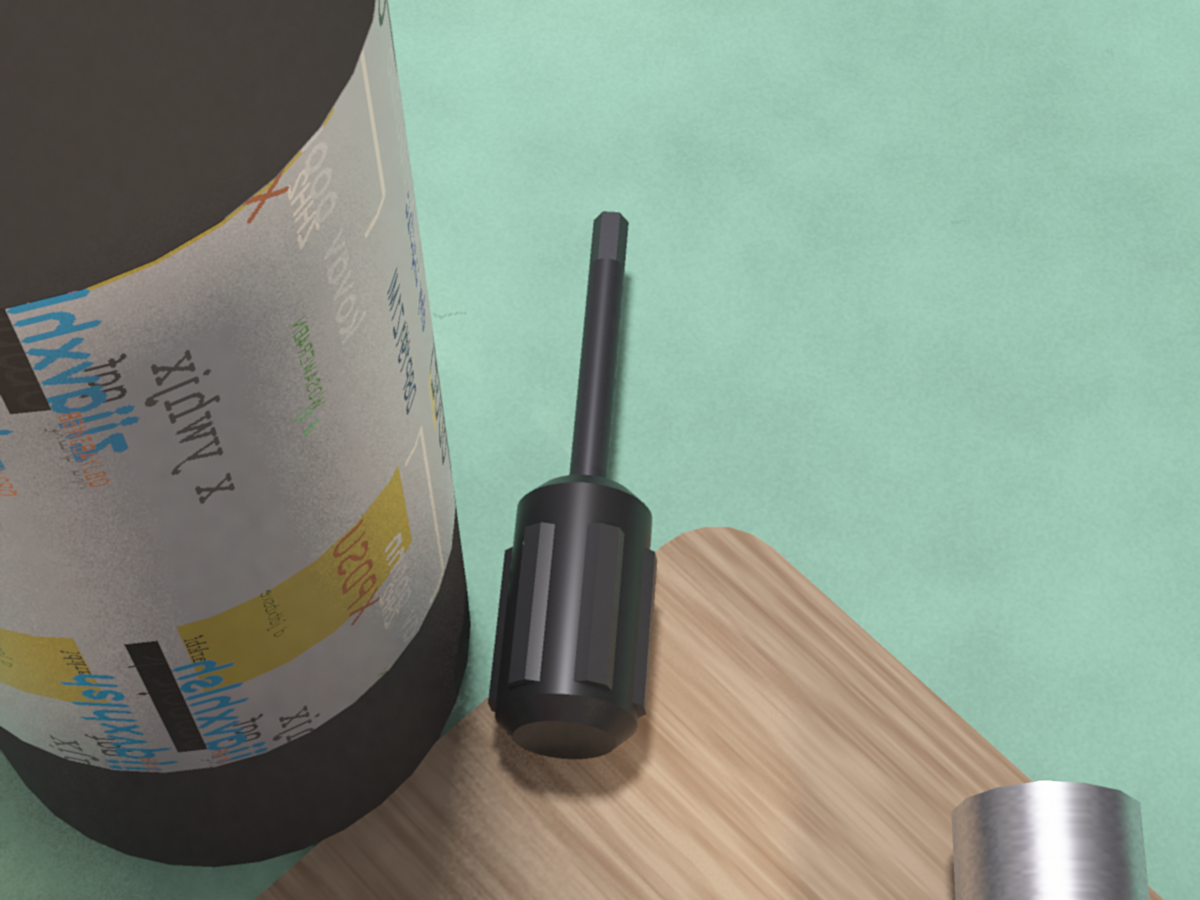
how far away is pixel (28, 635) from the camera in this shot
23.8 centimetres
What's the 3D distance the screwdriver at (580, 565) to pixel (179, 229)?
13.8 centimetres
Tell me the distance from the viewpoint to the screwdriver at (580, 565).
30.9 centimetres
